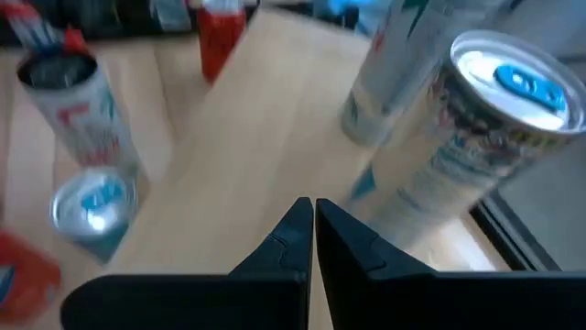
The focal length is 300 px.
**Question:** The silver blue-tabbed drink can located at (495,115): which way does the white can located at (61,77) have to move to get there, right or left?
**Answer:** right

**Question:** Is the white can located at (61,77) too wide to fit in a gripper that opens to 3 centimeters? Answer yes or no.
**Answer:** yes

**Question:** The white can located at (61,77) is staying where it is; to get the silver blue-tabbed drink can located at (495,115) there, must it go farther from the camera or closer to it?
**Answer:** farther

